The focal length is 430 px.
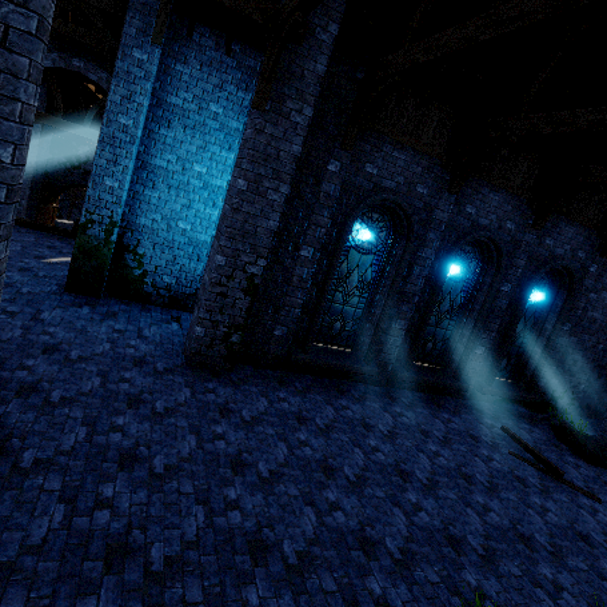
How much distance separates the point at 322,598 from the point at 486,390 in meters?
9.02

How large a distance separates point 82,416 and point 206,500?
2.34m

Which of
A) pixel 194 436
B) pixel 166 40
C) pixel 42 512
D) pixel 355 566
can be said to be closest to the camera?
pixel 42 512

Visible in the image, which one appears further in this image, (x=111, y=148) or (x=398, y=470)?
(x=111, y=148)

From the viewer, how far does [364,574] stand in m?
5.21

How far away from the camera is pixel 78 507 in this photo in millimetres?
4996

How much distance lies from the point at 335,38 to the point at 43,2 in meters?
5.34

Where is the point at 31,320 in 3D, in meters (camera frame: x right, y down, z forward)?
(-5.44, 0.33, 9.06)

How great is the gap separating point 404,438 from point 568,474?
14.0 feet

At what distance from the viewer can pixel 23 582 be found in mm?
4072

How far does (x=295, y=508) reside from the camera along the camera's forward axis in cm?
595

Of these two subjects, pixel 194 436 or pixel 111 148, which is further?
pixel 111 148

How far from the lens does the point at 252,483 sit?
620 centimetres

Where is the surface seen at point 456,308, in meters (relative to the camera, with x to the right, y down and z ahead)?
(4.40, 0.14, 11.87)

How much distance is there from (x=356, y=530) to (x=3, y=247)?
18.0 ft

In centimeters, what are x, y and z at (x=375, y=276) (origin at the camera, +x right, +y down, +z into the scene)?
(188, -70, 1078)

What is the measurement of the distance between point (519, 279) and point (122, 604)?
37.5 ft

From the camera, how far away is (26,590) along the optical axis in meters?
4.01

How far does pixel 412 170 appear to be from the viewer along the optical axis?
973 centimetres

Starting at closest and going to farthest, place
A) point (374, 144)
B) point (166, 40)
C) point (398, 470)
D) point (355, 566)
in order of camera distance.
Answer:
point (355, 566) < point (398, 470) < point (374, 144) < point (166, 40)

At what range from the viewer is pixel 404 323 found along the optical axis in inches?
431

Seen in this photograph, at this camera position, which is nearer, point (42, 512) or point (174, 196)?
point (42, 512)

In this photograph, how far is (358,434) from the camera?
8.49 m
